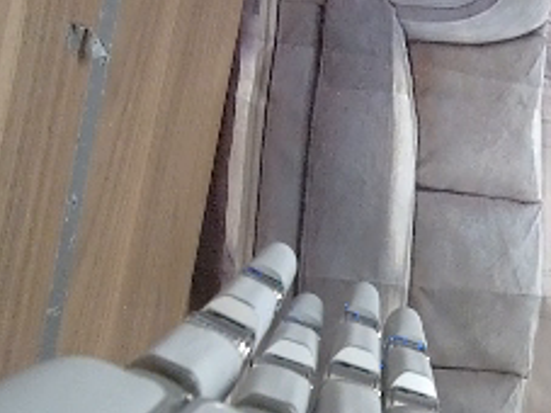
the spot at pixel (277, 103) camera distance = 64 cm
spatial distance the spot at pixel (452, 246) to the spot at pixel (406, 287) = 7 cm
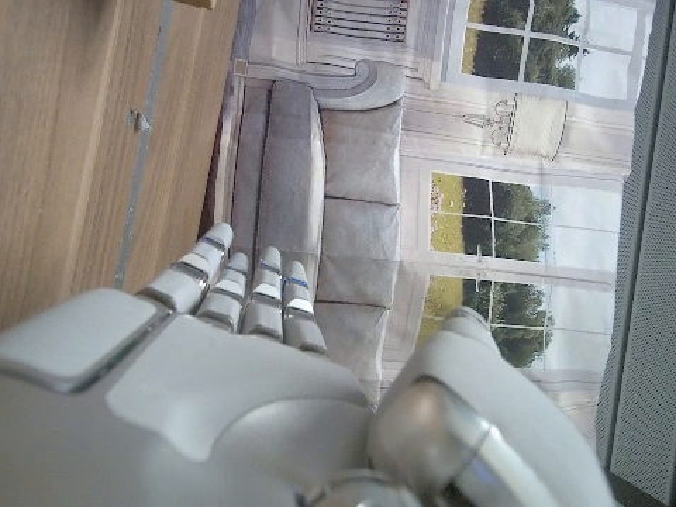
the spot at pixel (251, 41) camera distance = 59 cm
spatial distance the spot at pixel (396, 245) to the spot at pixel (251, 41) = 45 cm
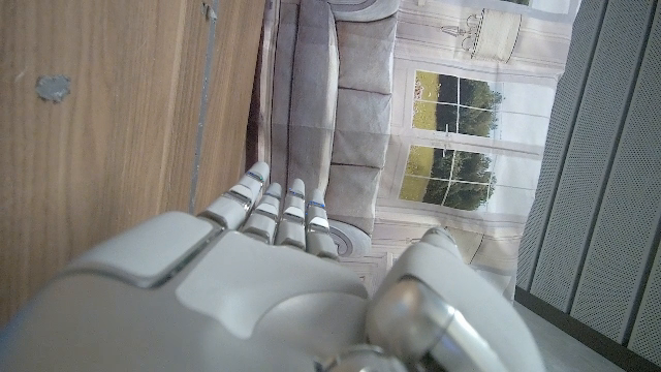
the spot at pixel (454, 112) camera distance = 63 cm
spatial distance the spot at pixel (449, 127) to the spot at pixel (430, 120) = 6 cm
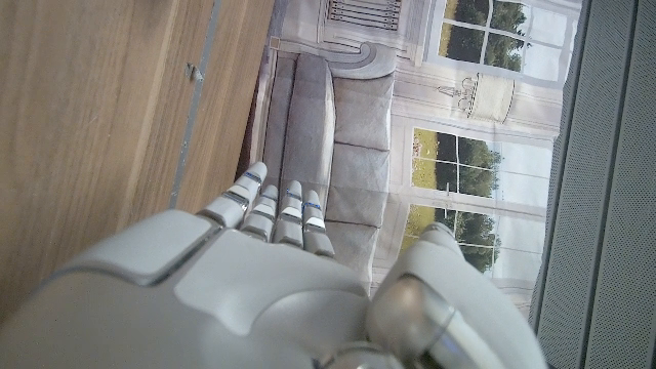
the spot at pixel (396, 177) camera distance = 57 cm
spatial distance the spot at pixel (492, 189) to the spot at pixel (374, 219) = 33 cm
